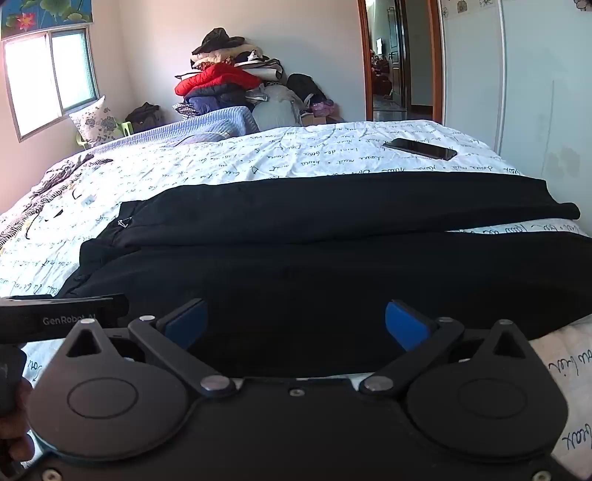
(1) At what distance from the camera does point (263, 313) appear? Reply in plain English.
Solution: Point (263, 313) sits 0.23 m from the camera.
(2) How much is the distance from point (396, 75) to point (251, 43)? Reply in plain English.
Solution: The actual distance between point (396, 75) and point (251, 43) is close to 2.67 m.
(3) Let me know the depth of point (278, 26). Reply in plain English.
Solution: Point (278, 26) sits 2.07 m from the camera.
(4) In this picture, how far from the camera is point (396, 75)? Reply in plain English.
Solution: The camera is separated from point (396, 75) by 3.71 m.
